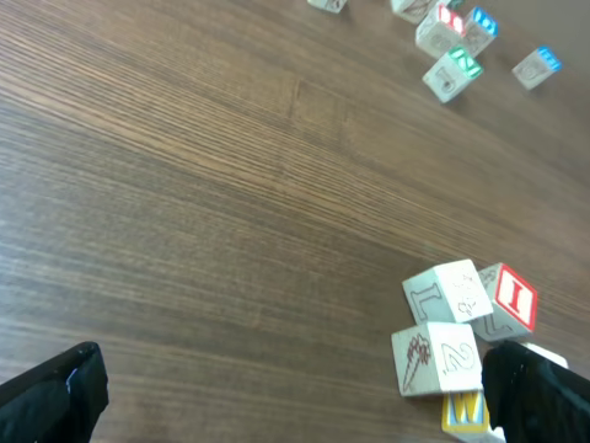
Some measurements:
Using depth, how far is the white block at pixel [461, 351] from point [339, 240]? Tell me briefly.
approx 0.081 m
